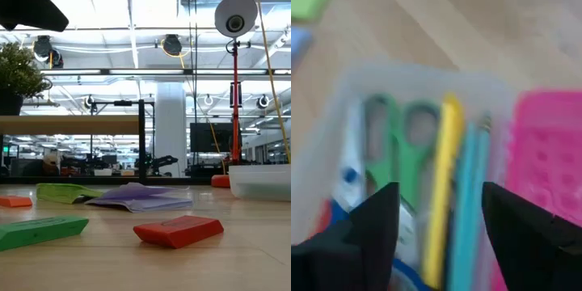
- Check whether the end effector's approach axis comes within 1 centimeter of the yellow pen @ (439, 185).
(1) No (2) Yes
- (1) No
- How far should the end effector advance along its axis to be level with the teal pen @ (468, 194)?
(1) 12 centimeters (2) 6 centimeters
- (2) 6 centimeters
- What move in the plane perpendicular to the gripper's axis makes the tool tip face the teal pen @ (468, 194) head-on?
(1) 2 centimeters right and 3 centimeters down (2) 2 centimeters right and 3 centimeters up (3) 2 centimeters left and 3 centimeters up (4) 2 centimeters left and 3 centimeters down
- (1) 2 centimeters right and 3 centimeters down
